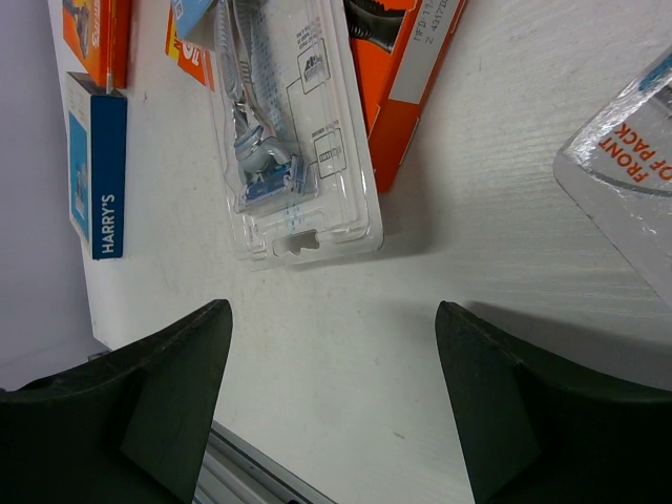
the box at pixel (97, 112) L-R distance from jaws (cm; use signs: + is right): -23.3
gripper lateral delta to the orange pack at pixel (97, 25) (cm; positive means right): -22.3
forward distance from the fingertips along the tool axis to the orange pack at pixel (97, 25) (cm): 33.3
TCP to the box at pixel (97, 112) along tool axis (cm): 28.7
